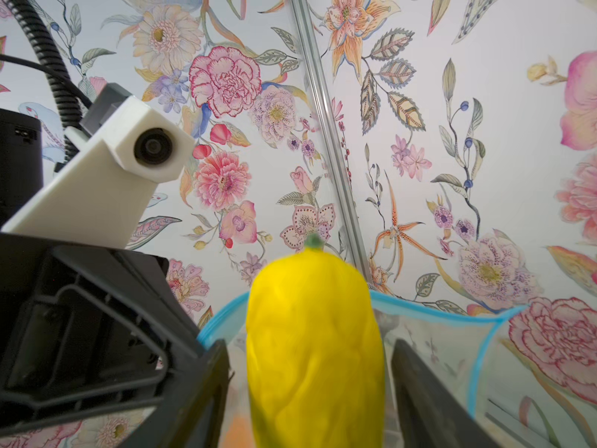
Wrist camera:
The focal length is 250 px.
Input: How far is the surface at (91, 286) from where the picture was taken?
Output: The surface at (91, 286) lies at roughly 10.3 centimeters from the camera.
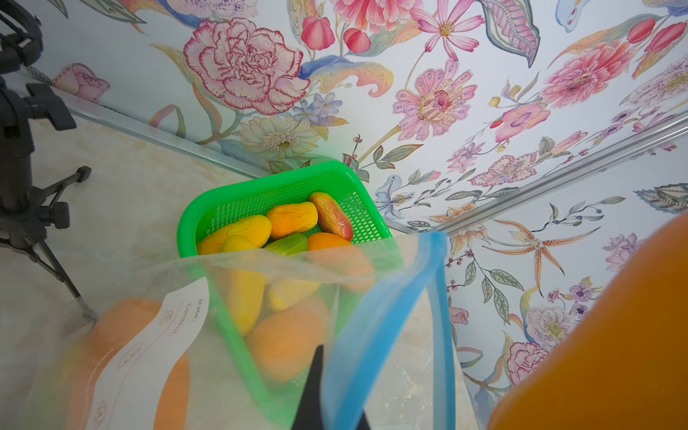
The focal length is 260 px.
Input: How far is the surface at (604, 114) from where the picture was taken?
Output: The surface at (604, 114) lies at roughly 56.0 centimeters from the camera.
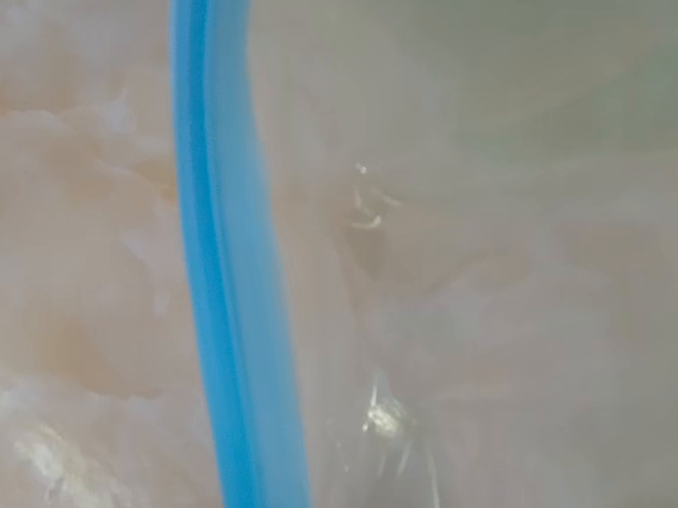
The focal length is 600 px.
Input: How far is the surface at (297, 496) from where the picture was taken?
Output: The surface at (297, 496) lies at roughly 11.3 centimeters from the camera.
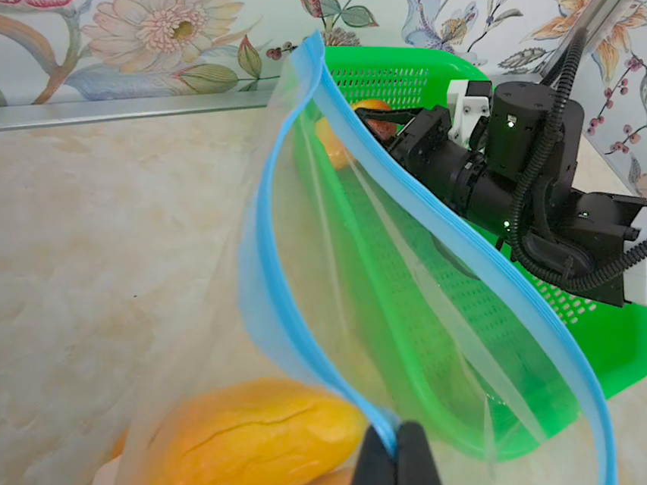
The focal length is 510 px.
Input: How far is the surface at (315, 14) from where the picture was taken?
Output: The surface at (315, 14) lies at roughly 54.6 centimeters from the camera.
